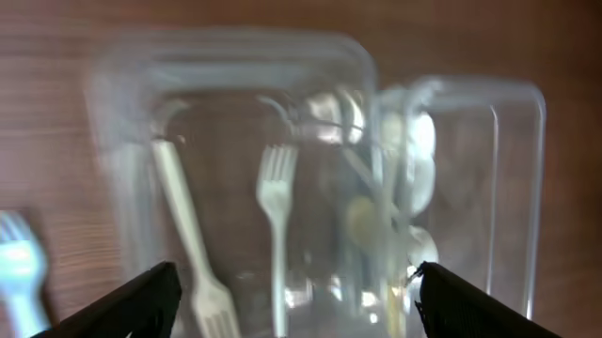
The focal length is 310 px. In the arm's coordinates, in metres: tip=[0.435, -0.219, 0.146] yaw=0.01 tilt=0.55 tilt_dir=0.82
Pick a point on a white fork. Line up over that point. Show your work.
White fork: pixel (213, 310)
Going straight down, the gripper lands at: (223, 199)
Offset right in the image ≈ -0.009 m
Offset up in the image ≈ -0.089 m
Image right, in the arm's axes = (cos(yaw), sin(yaw)) = (cos(0.01), sin(0.01)) = (1.000, 0.010)
Image up, in the arm's axes = (-sin(yaw), cos(yaw)) = (-0.010, 1.000)
Move = offset right × image right + offset up × image up = -0.009 × (1.000, 0.010) + (-0.089) × (-0.010, 1.000) = (-0.008, -0.089) m
Goal = tip + move = (0.435, -0.219) + (-0.008, -0.089) = (0.427, -0.308) m
Distance to move = √((-0.008)² + (-0.089)²) = 0.089 m
Lined up before the move (within 0.02 m)? 0.089 ≥ 0.02, so no
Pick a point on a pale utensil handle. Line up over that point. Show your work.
Pale utensil handle: pixel (166, 153)
Going straight down, the gripper lands at: (223, 199)
Offset right in the image ≈ -0.041 m
Offset up in the image ≈ 0.036 m
Image right, in the arm's axes = (cos(yaw), sin(yaw)) = (cos(0.01), sin(0.01)) = (1.000, 0.010)
Image up, in the arm's axes = (-sin(yaw), cos(yaw)) = (-0.010, 1.000)
Move = offset right × image right + offset up × image up = -0.041 × (1.000, 0.010) + 0.036 × (-0.010, 1.000) = (-0.041, 0.036) m
Goal = tip + move = (0.435, -0.219) + (-0.041, 0.036) = (0.394, -0.183) m
Distance to move = √((-0.041)² + 0.036²) = 0.055 m
Lined up before the move (within 0.02 m)? 0.055 ≥ 0.02, so no
